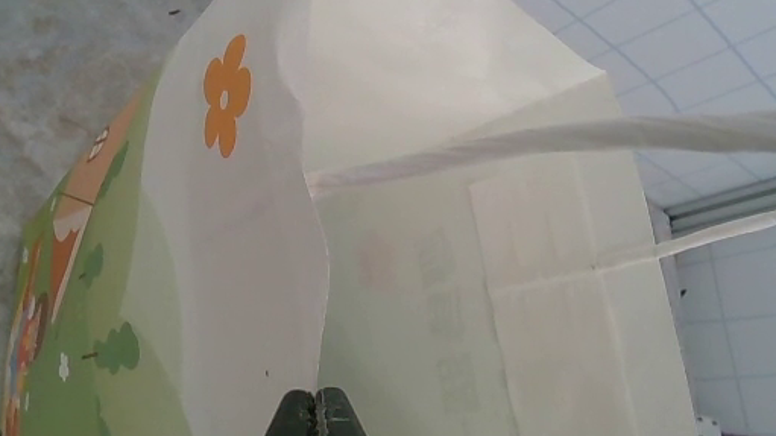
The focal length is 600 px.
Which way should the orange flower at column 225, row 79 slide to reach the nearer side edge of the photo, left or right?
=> Left
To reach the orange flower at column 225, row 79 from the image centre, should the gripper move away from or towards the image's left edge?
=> Towards
